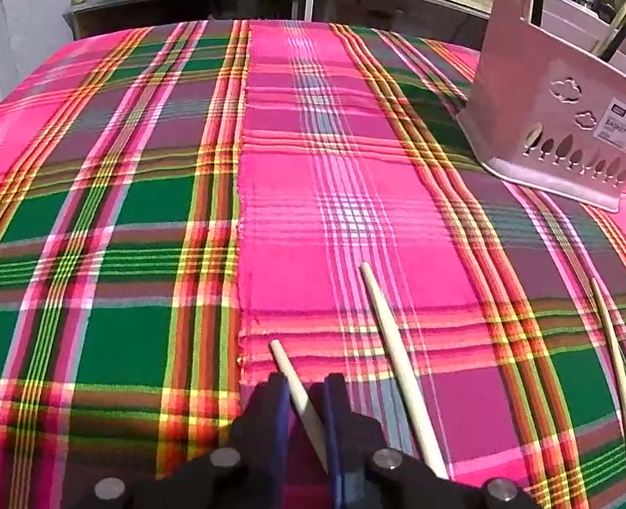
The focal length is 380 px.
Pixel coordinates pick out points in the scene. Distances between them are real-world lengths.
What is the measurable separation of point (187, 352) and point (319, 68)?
28.8cm

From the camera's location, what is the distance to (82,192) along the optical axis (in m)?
0.178

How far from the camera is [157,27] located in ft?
1.354

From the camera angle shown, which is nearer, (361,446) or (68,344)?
(361,446)

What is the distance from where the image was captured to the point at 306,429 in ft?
0.362

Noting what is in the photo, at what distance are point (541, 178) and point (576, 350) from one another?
0.454 ft

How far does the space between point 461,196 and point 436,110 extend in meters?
0.121

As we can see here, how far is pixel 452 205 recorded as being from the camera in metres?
0.200

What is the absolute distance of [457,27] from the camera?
119.9cm

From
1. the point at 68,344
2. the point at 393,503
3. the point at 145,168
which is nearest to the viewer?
the point at 393,503

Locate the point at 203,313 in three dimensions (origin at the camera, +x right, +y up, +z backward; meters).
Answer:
(-0.042, -0.022, -0.138)

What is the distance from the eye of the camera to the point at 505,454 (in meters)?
0.111

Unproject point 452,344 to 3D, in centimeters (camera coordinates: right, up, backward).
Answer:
(5.7, -3.5, -14.1)

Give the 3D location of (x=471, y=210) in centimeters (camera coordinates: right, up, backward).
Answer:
(9.0, 2.6, -19.9)

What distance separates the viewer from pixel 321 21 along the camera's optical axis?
1.190 m

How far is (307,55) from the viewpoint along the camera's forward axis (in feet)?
1.136

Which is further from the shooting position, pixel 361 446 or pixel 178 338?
pixel 178 338

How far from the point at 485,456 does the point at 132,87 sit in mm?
344

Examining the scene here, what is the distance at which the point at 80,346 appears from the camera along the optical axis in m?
0.122

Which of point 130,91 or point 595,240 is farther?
point 130,91

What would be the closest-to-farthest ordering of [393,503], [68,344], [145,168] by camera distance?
1. [393,503]
2. [68,344]
3. [145,168]

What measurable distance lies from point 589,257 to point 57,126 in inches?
15.10

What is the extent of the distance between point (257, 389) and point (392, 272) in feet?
0.272
